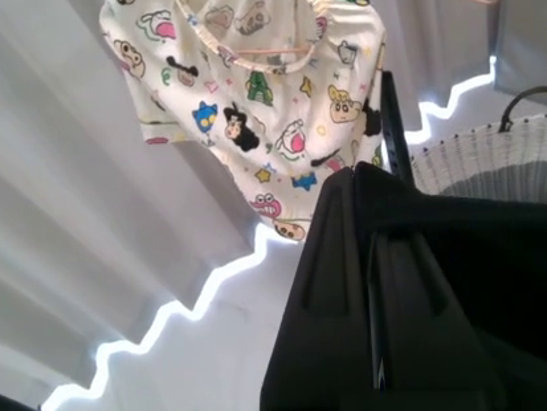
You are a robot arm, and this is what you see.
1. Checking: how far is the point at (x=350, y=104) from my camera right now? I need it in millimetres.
About 457 millimetres.
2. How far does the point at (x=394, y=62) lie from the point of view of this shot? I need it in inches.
It's roughly 53 inches from the lens.
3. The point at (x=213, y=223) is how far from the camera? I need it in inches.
About 52 inches from the camera.
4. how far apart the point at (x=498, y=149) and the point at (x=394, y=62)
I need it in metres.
Roughly 0.54 metres in a straight line.
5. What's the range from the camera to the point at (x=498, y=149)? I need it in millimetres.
It's roughly 925 millimetres from the lens.
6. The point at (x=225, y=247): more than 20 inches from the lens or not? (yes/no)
yes
